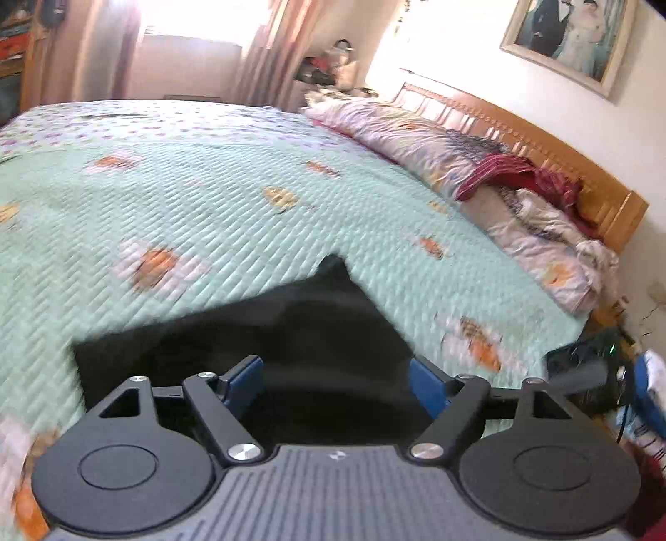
depth at pixel (519,275) ... 832 millimetres
pixel (345,102) observed depth ... 1603 millimetres
pixel (505,341) camera depth ... 524 millimetres
nearer item, pixel (422,331) vs pixel (185,75) ... Pixel (422,331)
closer one (pixel (373,64), pixel (152,271)) ... Pixel (152,271)
est. distance pixel (373,64) to pixel (519,275) ... 2251 millimetres
straight-line distance pixel (185,75) to pixel (152,271) ... 2336 millimetres
pixel (422,331) distance from pixel (345,102) ... 1624 millimetres
